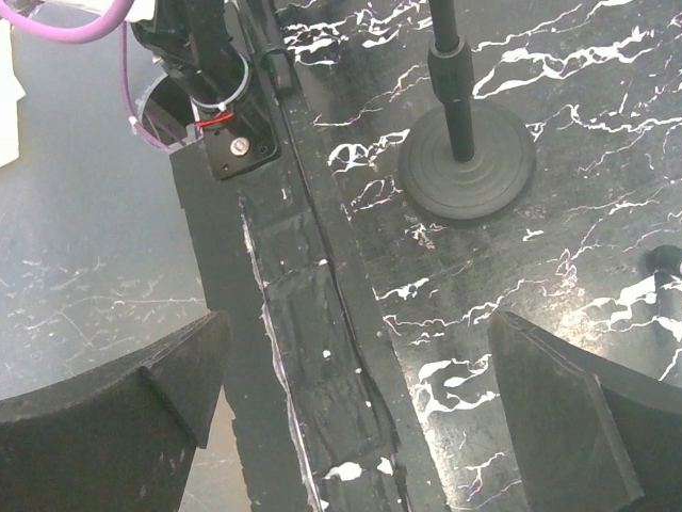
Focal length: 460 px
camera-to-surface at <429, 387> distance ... 34.5 cm
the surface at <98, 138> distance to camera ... 51.4 cm
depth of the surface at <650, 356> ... 30.3 cm
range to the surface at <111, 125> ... 51.3 cm
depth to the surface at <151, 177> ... 47.8 cm
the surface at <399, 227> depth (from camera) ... 38.4 cm
